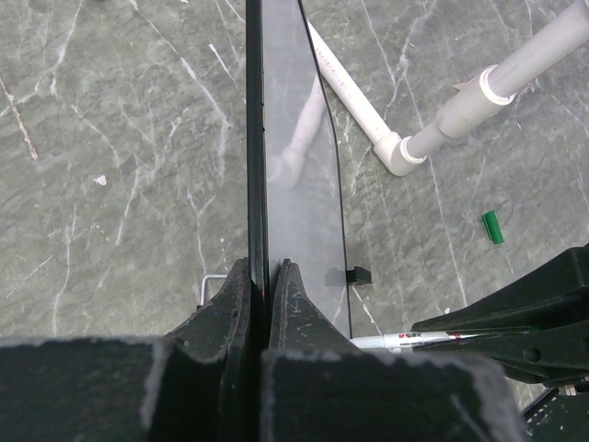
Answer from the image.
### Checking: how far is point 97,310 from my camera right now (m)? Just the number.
0.365

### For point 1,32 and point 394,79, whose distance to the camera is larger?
point 394,79

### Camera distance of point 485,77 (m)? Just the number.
0.320

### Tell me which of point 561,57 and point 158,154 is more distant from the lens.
point 158,154

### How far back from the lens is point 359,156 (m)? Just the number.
0.479

